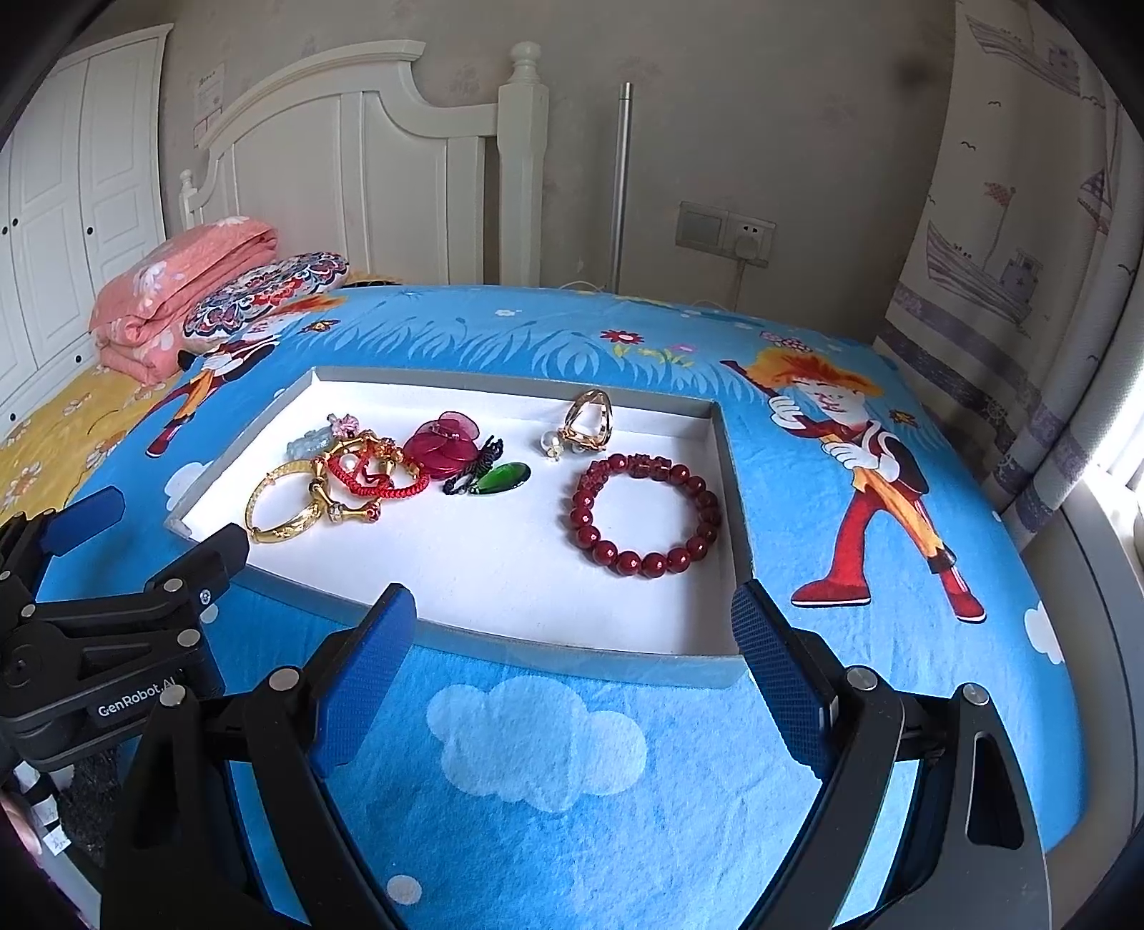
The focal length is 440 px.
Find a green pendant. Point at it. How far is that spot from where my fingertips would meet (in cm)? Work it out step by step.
Where the fingertips would meet: at (579, 595), depth ~ 12.9 cm
Green pendant: at (506, 476), depth ~ 23.7 cm
Ahead = object depth - fingertip depth = 23.7 - 12.9 = 10.8 cm
Right of the fingertips ~ -3.8 cm
Down from the fingertips ~ -3.5 cm
Total distance = sqrt(ahead**2 + right**2 + down**2) = sqrt(10.8**2 + (-3.8)**2 + (-3.5)**2) = 12.0 cm
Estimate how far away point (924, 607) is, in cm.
18.3
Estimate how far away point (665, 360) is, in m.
0.37
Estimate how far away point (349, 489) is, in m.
0.22
